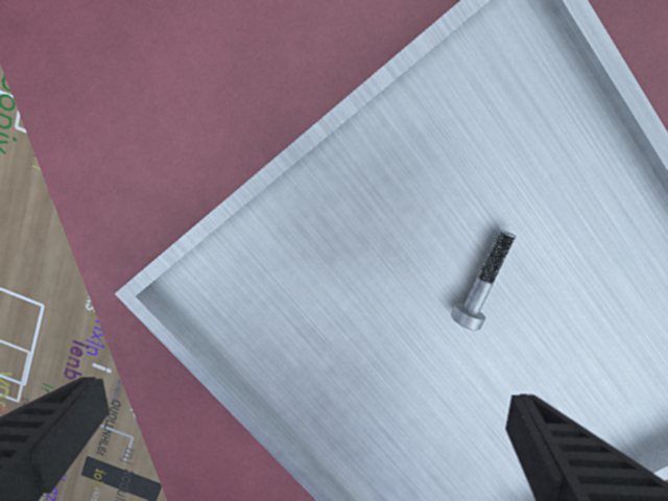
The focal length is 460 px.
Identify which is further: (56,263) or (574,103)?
(56,263)

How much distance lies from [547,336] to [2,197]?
27.7 cm

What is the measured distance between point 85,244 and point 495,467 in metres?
0.25

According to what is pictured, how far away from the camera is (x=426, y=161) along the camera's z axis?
0.667 feet

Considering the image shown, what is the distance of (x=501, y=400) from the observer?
0.24 metres

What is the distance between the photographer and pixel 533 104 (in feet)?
0.64

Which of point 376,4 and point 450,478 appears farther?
point 450,478

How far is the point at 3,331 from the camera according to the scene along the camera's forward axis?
9.72 inches

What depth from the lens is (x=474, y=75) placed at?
19.2 cm

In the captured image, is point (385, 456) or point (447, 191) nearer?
point (447, 191)

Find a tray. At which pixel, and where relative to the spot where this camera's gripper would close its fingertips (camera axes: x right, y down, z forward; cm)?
[411,242], offset (4.4, -4.1, 10.4)

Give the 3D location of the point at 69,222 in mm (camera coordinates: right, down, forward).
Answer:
(-131, -14, 226)

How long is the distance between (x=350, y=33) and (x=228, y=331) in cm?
15.3

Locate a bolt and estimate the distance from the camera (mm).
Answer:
(483, 284), 207 mm

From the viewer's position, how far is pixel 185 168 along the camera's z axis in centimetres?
21.4

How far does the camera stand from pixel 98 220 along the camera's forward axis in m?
0.22

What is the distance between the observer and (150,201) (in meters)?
0.22

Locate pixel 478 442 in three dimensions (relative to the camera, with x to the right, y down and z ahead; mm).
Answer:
(78, 103, 245)

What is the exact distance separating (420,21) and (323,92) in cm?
4.9
